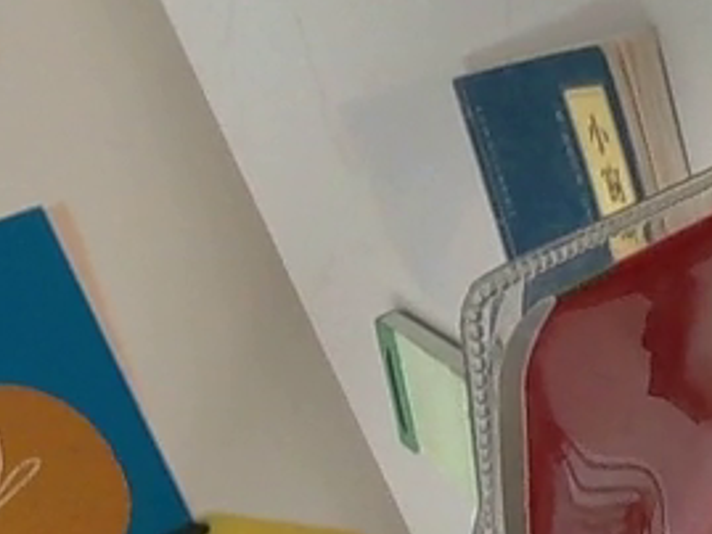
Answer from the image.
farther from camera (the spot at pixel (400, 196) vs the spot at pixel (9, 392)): The spot at pixel (9, 392).
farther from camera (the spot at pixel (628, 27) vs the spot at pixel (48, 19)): The spot at pixel (48, 19).
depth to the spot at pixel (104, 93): 84 cm.
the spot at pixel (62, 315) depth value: 79 cm.
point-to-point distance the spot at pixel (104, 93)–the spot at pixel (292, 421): 29 cm.
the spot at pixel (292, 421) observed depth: 82 cm.
